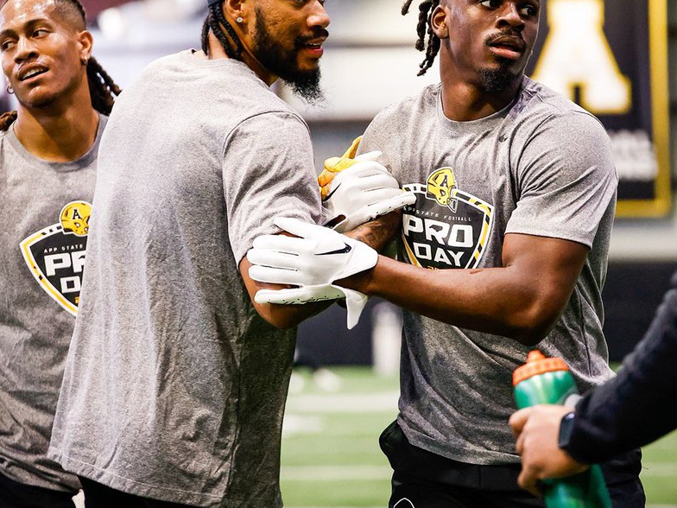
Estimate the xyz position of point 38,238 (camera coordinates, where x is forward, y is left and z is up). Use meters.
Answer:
(3.05, 0.85, 0.05)

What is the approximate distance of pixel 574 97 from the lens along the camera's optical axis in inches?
526

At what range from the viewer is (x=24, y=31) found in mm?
3212

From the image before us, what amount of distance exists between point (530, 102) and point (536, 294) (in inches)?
22.1

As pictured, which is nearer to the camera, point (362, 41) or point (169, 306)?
point (169, 306)

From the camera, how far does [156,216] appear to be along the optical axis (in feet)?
7.35

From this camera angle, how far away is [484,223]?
2.53 meters

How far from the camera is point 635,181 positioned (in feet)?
44.7

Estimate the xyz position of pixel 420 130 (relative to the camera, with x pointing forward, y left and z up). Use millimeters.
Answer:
(2732, -213, 318)

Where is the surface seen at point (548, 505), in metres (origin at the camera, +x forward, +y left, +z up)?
(1.74, -0.35, -0.41)

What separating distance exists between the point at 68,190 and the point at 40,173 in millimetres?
105

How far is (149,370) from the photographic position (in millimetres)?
2267

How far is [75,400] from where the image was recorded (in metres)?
2.42

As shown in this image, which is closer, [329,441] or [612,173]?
[612,173]

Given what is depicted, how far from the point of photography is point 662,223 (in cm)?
1389

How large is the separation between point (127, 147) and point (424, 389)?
926 mm

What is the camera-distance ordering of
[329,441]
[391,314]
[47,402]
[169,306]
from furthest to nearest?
[391,314] → [329,441] → [47,402] → [169,306]

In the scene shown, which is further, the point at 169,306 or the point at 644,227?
the point at 644,227

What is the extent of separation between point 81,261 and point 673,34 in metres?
12.6

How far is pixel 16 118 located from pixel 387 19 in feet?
37.6

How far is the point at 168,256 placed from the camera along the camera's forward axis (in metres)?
2.25

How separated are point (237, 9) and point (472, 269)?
2.69 ft

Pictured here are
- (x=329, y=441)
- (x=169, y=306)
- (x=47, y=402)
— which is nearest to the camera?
(x=169, y=306)
